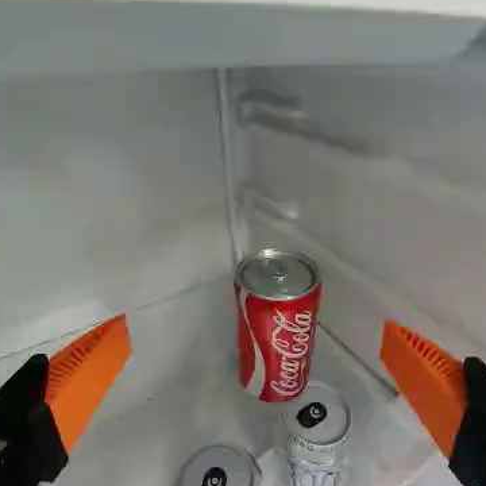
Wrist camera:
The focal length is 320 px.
Q: Judging by the image, how wide do you think the red can is, in inches? Roughly is fine.
A: 2
Q: How big is the red can along its longest side, in inches? Roughly is fine.
A: 4
Q: What's the z-distance of the red can from the camera, in inches? Roughly is fine.
A: 8
